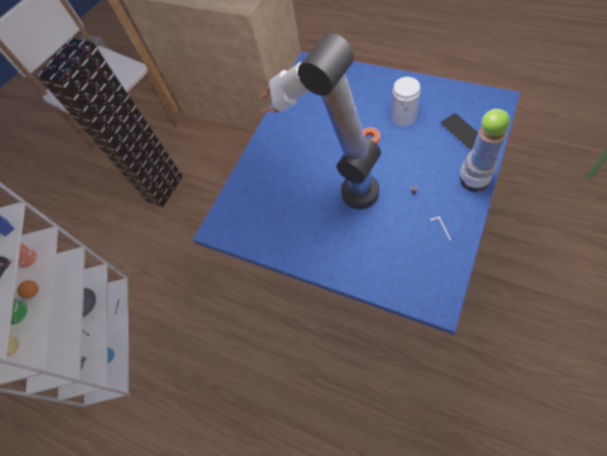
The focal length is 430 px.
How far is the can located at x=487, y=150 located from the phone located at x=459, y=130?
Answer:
0.29 meters
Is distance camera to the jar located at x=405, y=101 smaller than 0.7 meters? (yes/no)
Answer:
no
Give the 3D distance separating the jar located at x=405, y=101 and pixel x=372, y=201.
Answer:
0.33 meters
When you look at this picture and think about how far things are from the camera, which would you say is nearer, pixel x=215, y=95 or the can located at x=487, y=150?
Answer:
the can located at x=487, y=150
